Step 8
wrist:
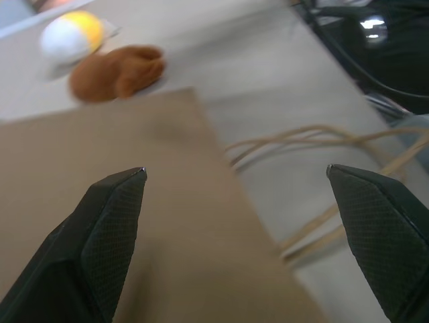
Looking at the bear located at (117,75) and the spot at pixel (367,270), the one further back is the bear located at (117,75).
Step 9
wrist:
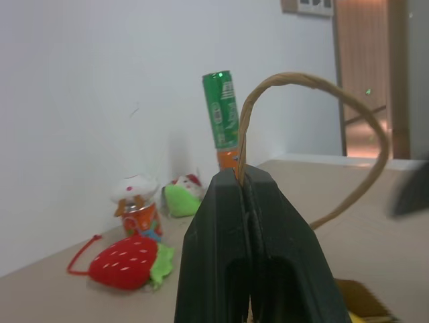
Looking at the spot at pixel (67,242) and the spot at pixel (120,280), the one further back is the spot at pixel (67,242).
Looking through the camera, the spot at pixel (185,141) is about 69.5 cm away.
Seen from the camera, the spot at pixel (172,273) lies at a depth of 39.3 cm.
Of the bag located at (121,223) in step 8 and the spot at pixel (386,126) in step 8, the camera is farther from the spot at pixel (386,126) in step 8.
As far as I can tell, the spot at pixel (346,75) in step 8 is 21.2 cm from the camera.
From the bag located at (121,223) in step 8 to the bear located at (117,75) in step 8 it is 23.2 cm.
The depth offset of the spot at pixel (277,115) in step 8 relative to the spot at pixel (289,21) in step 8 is -8.7 cm.
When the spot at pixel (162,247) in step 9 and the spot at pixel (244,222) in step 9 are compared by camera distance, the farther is the spot at pixel (162,247) in step 9.
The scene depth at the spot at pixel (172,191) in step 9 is 57.4 cm.
